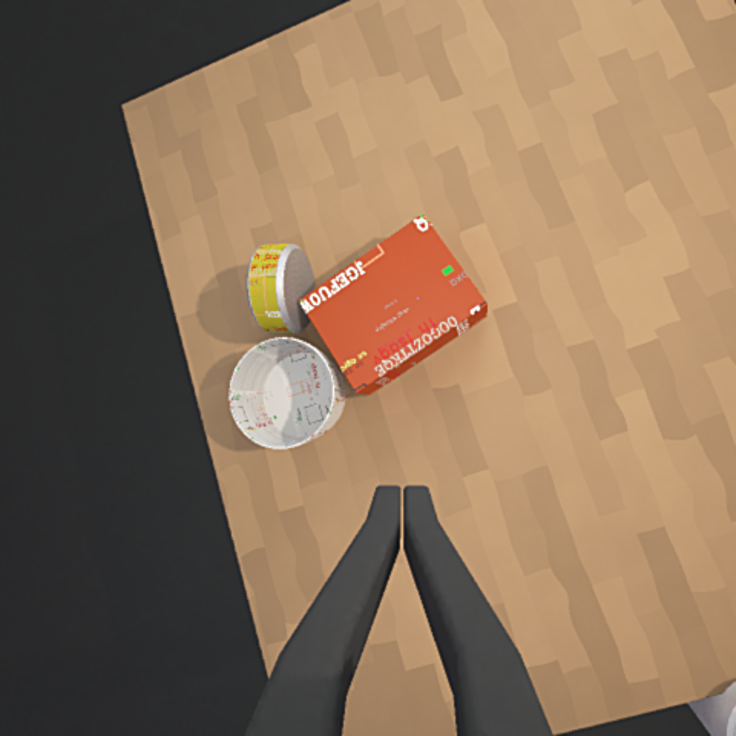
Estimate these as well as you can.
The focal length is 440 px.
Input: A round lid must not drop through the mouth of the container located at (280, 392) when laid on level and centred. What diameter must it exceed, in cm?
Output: 10.0
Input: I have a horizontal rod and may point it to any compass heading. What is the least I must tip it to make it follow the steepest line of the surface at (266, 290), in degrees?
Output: 17
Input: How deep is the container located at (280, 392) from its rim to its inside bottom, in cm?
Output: 5.3
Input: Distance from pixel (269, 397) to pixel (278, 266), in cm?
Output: 14.6
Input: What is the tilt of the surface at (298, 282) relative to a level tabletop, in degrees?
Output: 90
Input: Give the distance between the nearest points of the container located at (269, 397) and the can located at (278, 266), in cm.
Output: 0.7
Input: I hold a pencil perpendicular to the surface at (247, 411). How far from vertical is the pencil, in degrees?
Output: 84
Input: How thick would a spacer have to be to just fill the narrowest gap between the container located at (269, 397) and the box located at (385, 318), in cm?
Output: 0.8
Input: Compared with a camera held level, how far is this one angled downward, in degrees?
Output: 75
